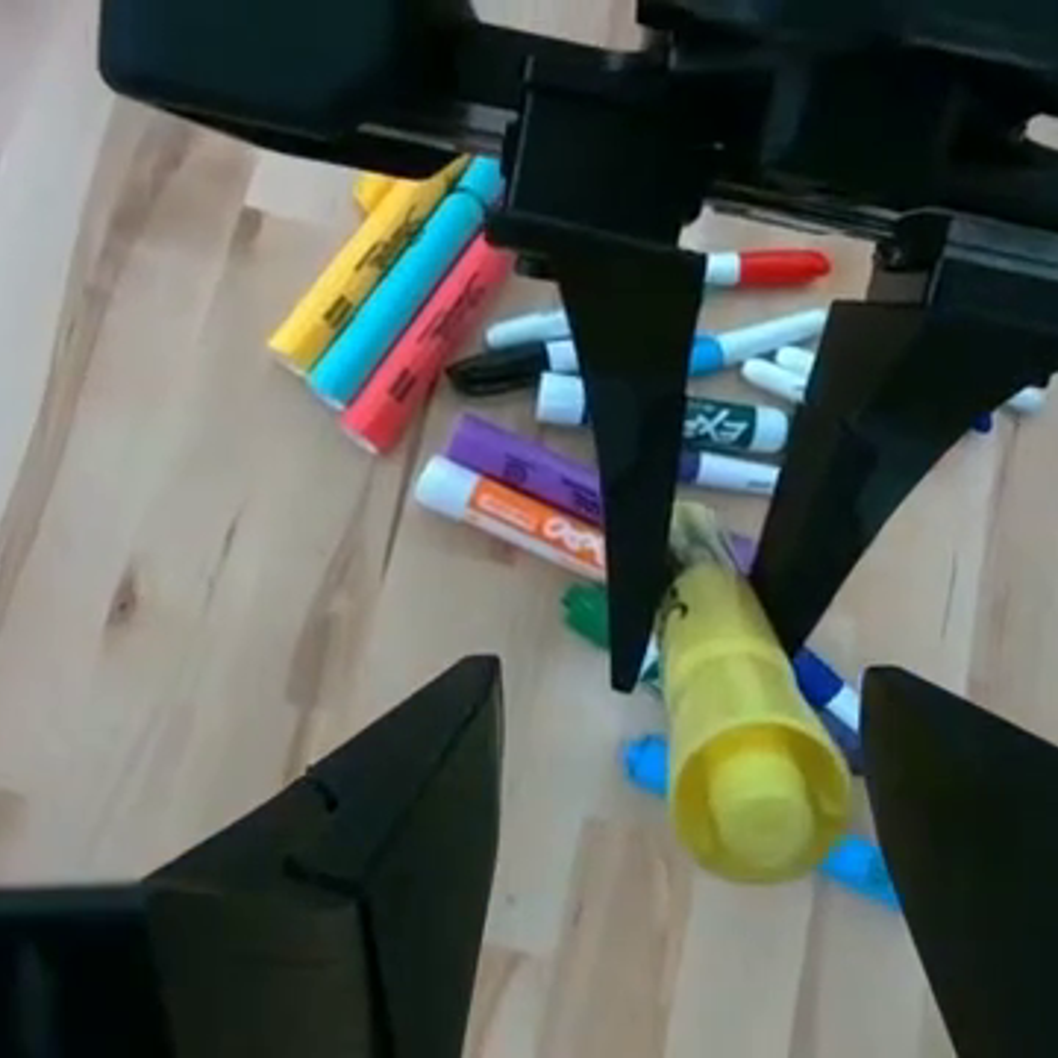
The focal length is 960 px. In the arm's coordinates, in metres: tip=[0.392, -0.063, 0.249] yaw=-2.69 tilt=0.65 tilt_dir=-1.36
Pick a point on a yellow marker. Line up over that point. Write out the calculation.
Yellow marker: pixel (759, 768)
Where the gripper would land: (695, 703)
Error right in the picture ≈ 0.003 m
Error up in the picture ≈ -0.008 m
Picture right, in the arm's axes = (cos(yaw), sin(yaw)) = (cos(-2.69), sin(-2.69)) = (-0.900, -0.436)
Picture up, in the arm's axes = (-sin(yaw), cos(yaw)) = (0.436, -0.900)
Move = error right × picture right + error up × picture up = 0.003 × (-0.900, -0.436) + (-0.008) × (0.436, -0.900) = (-0.006, 0.006) m
New position = tip + move = (0.392, -0.063) + (-0.006, 0.006) = (0.386, -0.057) m
Length of the move = √((-0.006)² + 0.006²) = 0.008 m
Lined up to begin with (within 0.02 m)? 0.008 < 0.02, so yes
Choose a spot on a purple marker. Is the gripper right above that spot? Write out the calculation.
Purple marker: pixel (498, 454)
Where the gripper would land: (695, 703)
Error right in the picture ≈ -0.014 m
Error up in the picture ≈ 0.109 m
Picture right, in the arm's axes = (cos(yaw), sin(yaw)) = (cos(-2.69), sin(-2.69)) = (-0.900, -0.436)
Picture up, in the arm's axes = (-sin(yaw), cos(yaw)) = (0.436, -0.900)
Move = error right × picture right + error up × picture up = -0.014 × (-0.900, -0.436) + 0.109 × (0.436, -0.900) = (0.060, -0.092) m
New position = tip + move = (0.392, -0.063) + (0.060, -0.092) = (0.452, -0.155) m
Length of the move = √(0.060² + (-0.092)²) = 0.110 m
Lined up (within 0.02 m)? 0.110 ≥ 0.02, so no
